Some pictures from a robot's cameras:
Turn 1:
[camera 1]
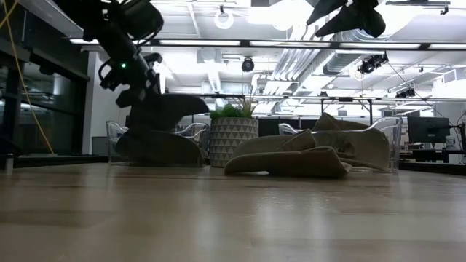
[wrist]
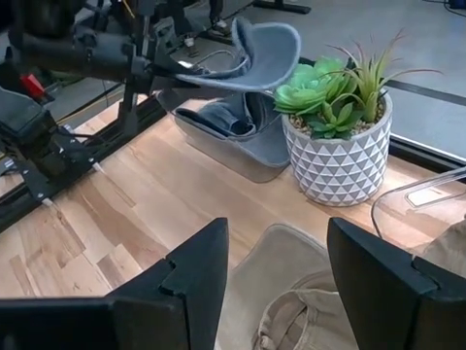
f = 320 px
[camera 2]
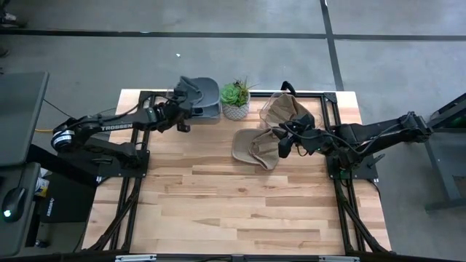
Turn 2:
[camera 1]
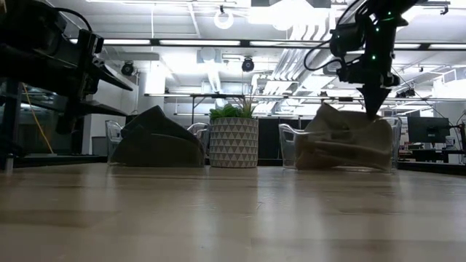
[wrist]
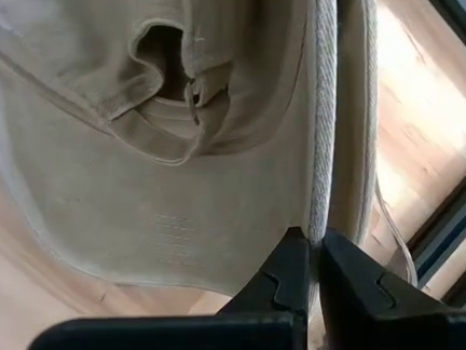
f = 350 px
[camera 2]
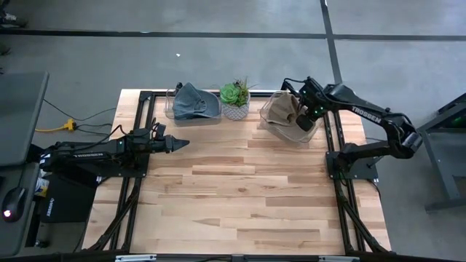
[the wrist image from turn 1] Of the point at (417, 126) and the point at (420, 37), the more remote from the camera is the point at (420, 37).
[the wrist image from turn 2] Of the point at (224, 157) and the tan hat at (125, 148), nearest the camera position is the point at (224, 157).
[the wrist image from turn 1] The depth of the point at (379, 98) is 353mm.
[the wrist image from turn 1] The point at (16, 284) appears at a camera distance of 497mm.
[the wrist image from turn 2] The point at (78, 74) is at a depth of 178mm.
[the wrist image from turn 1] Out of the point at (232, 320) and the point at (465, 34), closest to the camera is the point at (232, 320).
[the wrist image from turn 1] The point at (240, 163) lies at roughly 515mm from the camera.
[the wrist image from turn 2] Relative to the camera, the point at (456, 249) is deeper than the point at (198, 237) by 66mm.
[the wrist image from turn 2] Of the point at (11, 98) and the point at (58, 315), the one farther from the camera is the point at (58, 315).
